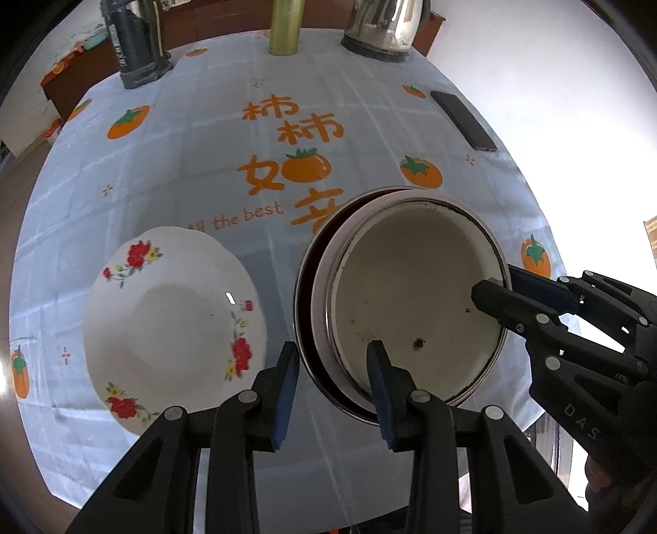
The Euclidean distance from the floral plate located at column 173, row 316 to the stacked enamel bowls located at column 411, row 296 measures 194 mm.
The 3D distance between the table located at column 185, row 164 and the spot at column 302, row 453 comes to 339 mm.
Between the stacked enamel bowls located at column 411, row 296 and the floral plate located at column 173, row 316, the greater distance from the camera belongs to the floral plate.
Comparing how far the spot at column 469, row 303 and the table located at column 185, row 164 are from the camera, the farther is the table located at column 185, row 164.
Depth-wise, of the spot at column 159, row 309 and the spot at column 488, row 176, the nearer is the spot at column 159, row 309.
From the lens, the spot at column 235, row 132 is about 269 mm away.
